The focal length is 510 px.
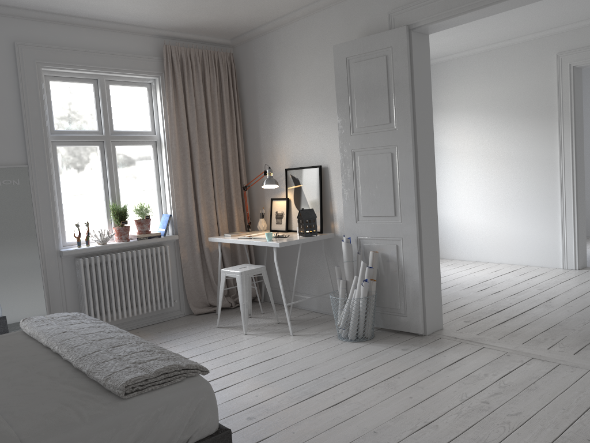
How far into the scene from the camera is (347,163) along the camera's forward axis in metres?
4.22

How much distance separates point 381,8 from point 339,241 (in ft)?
6.40

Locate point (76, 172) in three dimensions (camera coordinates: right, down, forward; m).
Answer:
(-1.94, -0.42, 4.55)

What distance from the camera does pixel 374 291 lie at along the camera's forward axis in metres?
3.96

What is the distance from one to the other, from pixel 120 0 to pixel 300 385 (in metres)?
3.24

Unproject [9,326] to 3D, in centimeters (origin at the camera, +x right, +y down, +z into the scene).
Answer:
(-224, 84, 401)

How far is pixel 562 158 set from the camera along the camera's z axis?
595 cm

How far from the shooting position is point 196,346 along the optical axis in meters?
4.12

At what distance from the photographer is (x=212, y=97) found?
5.23 meters

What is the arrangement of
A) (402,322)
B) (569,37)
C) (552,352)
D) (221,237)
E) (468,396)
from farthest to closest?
(569,37) > (221,237) > (402,322) > (552,352) > (468,396)

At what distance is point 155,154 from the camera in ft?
16.5

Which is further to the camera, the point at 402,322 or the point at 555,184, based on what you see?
the point at 555,184

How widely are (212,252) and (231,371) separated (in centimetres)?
185

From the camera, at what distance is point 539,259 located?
20.6 feet

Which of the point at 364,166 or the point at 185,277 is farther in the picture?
the point at 185,277

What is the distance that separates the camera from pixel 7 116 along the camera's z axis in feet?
13.4

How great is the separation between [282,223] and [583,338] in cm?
269

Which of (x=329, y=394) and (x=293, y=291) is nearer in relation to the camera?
(x=329, y=394)

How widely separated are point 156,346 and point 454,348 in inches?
88.4

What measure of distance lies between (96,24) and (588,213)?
7.79 m

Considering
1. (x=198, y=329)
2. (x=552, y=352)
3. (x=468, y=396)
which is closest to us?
(x=468, y=396)

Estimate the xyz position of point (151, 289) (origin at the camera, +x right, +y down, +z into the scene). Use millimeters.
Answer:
(-1338, 649, 4774)

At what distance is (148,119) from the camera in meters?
4.99
